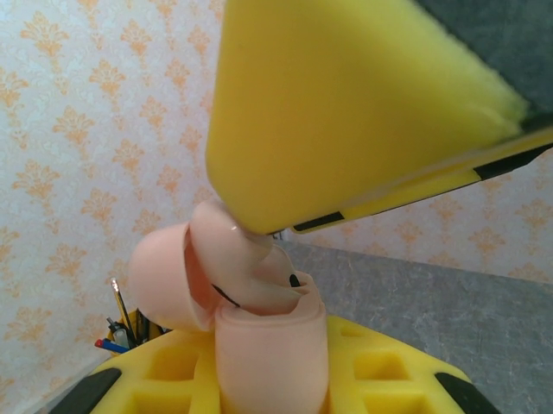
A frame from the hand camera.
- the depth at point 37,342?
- Somewhere near 0.476 m.
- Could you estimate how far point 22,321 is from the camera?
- The camera is 0.459 m from point 22,321.
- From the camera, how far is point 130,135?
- Around 0.569 m.
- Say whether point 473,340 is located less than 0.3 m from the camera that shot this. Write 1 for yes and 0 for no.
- 0
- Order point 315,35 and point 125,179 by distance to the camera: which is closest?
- That would be point 315,35.
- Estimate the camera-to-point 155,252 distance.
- 0.058 m.
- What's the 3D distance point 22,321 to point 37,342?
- About 0.041 m apart.
